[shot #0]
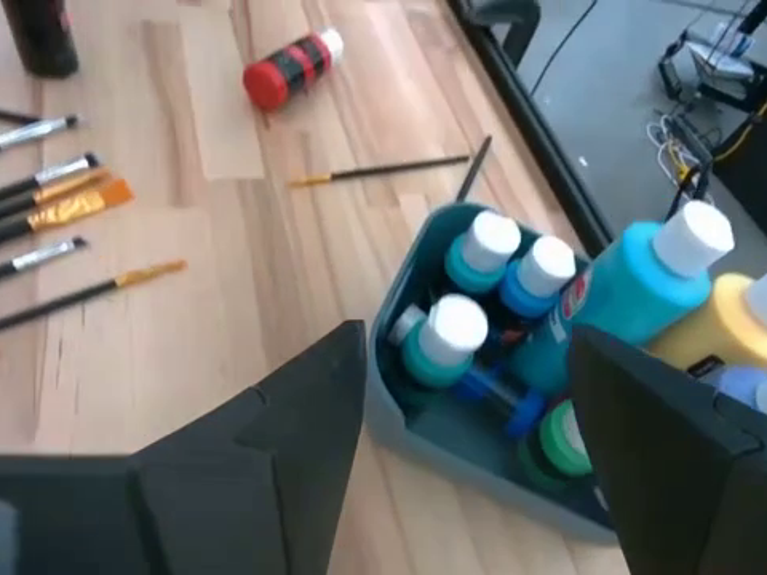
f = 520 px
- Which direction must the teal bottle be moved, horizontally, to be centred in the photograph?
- Left.
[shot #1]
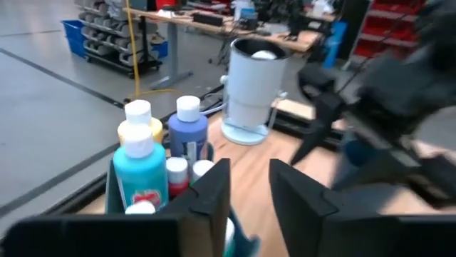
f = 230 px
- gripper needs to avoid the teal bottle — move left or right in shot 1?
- Right.
